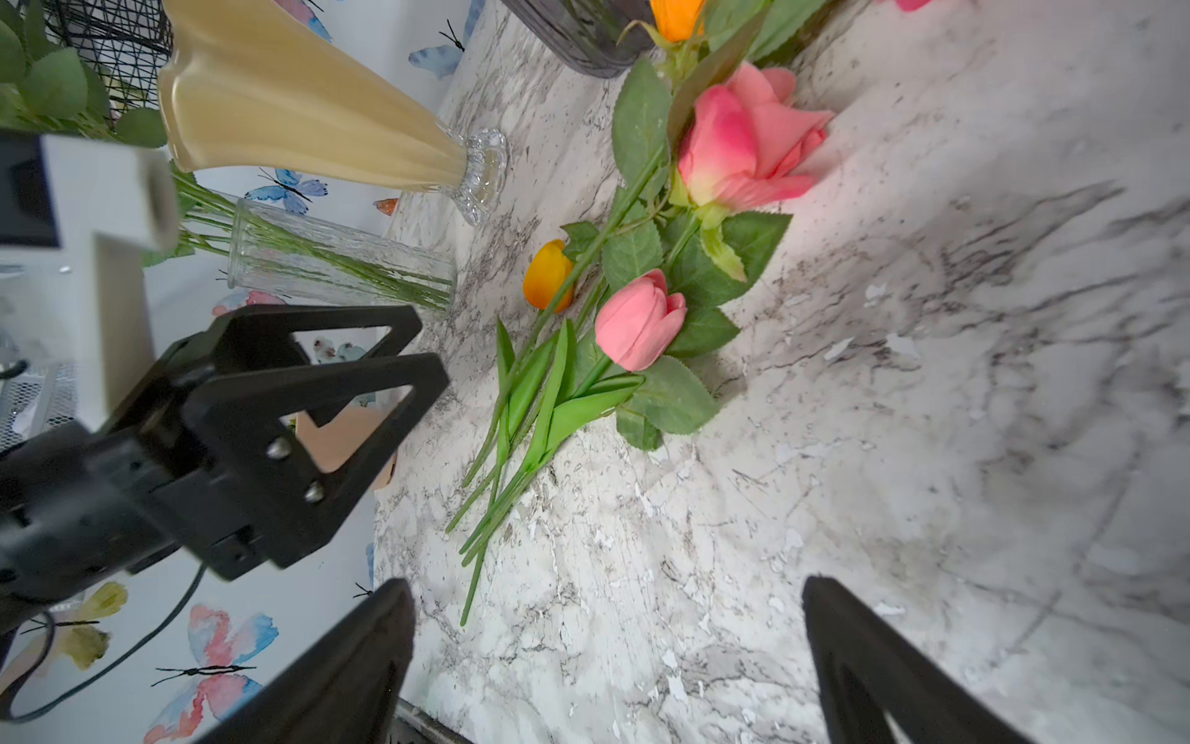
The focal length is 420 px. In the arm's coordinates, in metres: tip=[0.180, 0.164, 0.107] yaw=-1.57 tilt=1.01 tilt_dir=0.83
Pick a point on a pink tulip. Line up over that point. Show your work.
Pink tulip: pixel (638, 323)
Where the gripper would land: (808, 536)
Gap right in the image ≈ -0.053 m
Gap up in the image ≈ 0.083 m
Image right, in the arm's axes = (cos(yaw), sin(yaw)) = (cos(-1.57), sin(-1.57)) = (0.001, -1.000)
Image up, in the arm's axes = (-sin(yaw), cos(yaw)) = (1.000, 0.001)
Move = gap right * image right + gap up * image up = -0.053 * (0.001, -1.000) + 0.083 * (1.000, 0.001) = (0.083, 0.053) m
Goal = tip + move = (0.180, 0.164) + (0.083, 0.053) = (0.263, 0.217) m
Length of the move = sqrt(0.083^2 + 0.053^2) = 0.098 m
Lined up before moving (within 0.02 m)? 0.098 >= 0.02, so no
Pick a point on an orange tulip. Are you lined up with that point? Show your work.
Orange tulip: pixel (551, 267)
Where the gripper would land: (808, 536)
Gap right in the image ≈ -0.143 m
Gap up in the image ≈ 0.138 m
Image right, in the arm's axes = (cos(yaw), sin(yaw)) = (cos(-1.57), sin(-1.57)) = (0.001, -1.000)
Image up, in the arm's axes = (-sin(yaw), cos(yaw)) = (1.000, 0.001)
Move = gap right * image right + gap up * image up = -0.143 * (0.001, -1.000) + 0.138 * (1.000, 0.001) = (0.138, 0.143) m
Goal = tip + move = (0.180, 0.164) + (0.138, 0.143) = (0.318, 0.307) m
Length of the move = sqrt(0.138^2 + 0.143^2) = 0.199 m
Lined up (within 0.02 m)? 0.199 >= 0.02, so no
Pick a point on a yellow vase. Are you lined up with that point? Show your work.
Yellow vase: pixel (266, 99)
Where the gripper would land: (808, 536)
Gap right in the image ≈ -0.260 m
Gap up in the image ≈ 0.242 m
Image right, in the arm's axes = (cos(yaw), sin(yaw)) = (cos(-1.57), sin(-1.57)) = (0.001, -1.000)
Image up, in the arm's axes = (-sin(yaw), cos(yaw)) = (1.000, 0.001)
Move = gap right * image right + gap up * image up = -0.260 * (0.001, -1.000) + 0.242 * (1.000, 0.001) = (0.242, 0.260) m
Goal = tip + move = (0.180, 0.164) + (0.242, 0.260) = (0.422, 0.424) m
Length of the move = sqrt(0.242^2 + 0.260^2) = 0.355 m
Lined up (within 0.02 m)? 0.355 >= 0.02, so no
